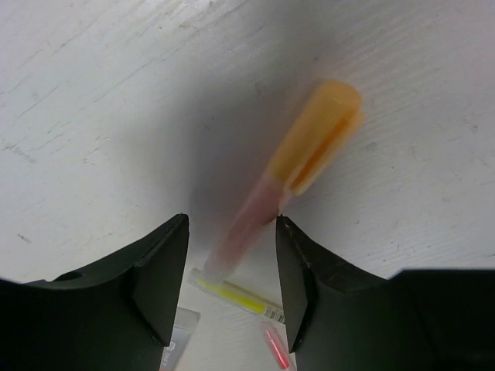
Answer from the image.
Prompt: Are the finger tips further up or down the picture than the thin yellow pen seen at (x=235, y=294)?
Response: up

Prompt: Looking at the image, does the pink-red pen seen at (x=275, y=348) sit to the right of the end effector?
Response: yep

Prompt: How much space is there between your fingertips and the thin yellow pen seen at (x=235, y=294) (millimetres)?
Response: 68 mm

